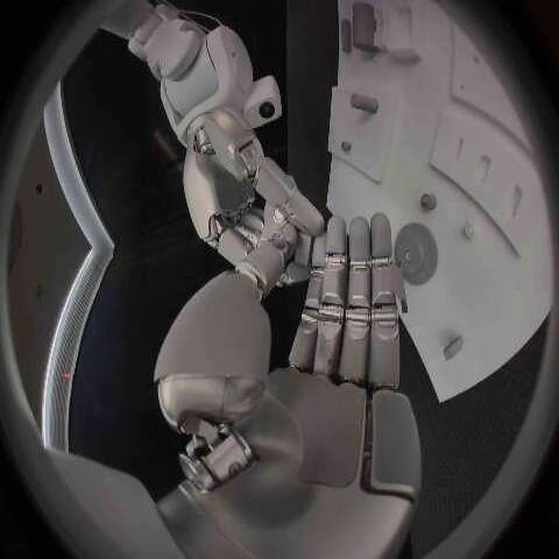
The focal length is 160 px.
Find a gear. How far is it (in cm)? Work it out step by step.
Position in the image: (416, 249)
Edges: (416, 223), (416, 284)
Apparent size = 284 - 223 = 61 px
Physical size: about 5.7 cm
Depth = focal length * physical size / apparent size = 160 * 5.7 / 61 = 15.0 cm
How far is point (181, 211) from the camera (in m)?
1.119
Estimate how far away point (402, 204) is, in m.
0.158
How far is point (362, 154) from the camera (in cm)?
19.3
